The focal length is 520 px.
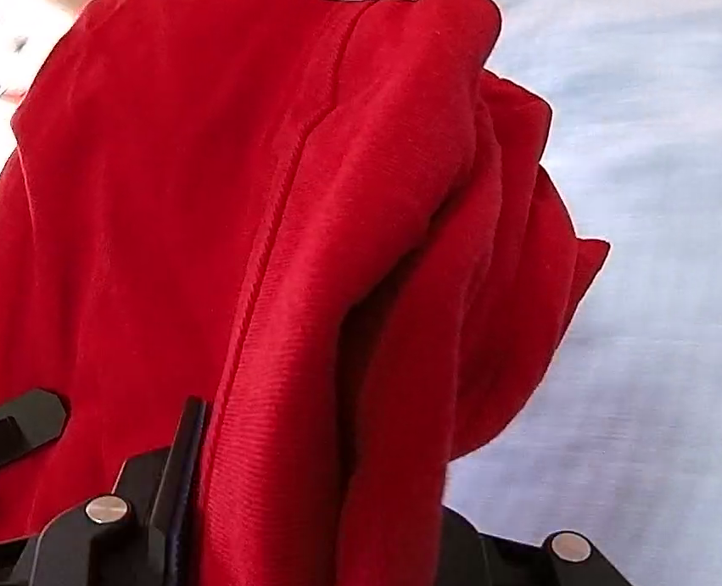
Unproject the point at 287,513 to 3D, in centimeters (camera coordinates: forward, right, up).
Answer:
(6.6, -0.9, -3.0)

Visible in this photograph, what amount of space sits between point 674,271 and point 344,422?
11.48 inches

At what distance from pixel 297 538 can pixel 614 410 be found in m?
0.266

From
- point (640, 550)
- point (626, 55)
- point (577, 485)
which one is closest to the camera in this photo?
point (640, 550)

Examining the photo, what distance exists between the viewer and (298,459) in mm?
68

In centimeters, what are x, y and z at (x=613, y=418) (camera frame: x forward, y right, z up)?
(27.4, 15.0, -7.2)

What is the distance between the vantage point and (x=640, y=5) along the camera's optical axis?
0.373m

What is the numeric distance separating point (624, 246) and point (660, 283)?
39 millimetres

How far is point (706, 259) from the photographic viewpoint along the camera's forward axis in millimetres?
269

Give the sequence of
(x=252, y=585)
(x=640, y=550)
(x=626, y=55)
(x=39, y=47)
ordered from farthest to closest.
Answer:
1. (x=39, y=47)
2. (x=626, y=55)
3. (x=640, y=550)
4. (x=252, y=585)

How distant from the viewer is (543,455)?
293 millimetres

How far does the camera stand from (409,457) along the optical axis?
0.067 m

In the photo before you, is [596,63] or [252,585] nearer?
[252,585]

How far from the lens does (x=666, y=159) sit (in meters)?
0.313

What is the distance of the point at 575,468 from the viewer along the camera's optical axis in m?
0.276

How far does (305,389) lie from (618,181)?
1.115 feet

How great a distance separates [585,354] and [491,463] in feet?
0.290

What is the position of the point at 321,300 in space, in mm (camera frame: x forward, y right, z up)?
(72, -5, -1)

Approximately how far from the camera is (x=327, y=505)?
0.222ft

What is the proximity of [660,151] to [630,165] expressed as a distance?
0.026 m

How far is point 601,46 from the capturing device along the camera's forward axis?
38.7cm

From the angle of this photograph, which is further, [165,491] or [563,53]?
[563,53]

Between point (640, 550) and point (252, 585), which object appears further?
point (640, 550)
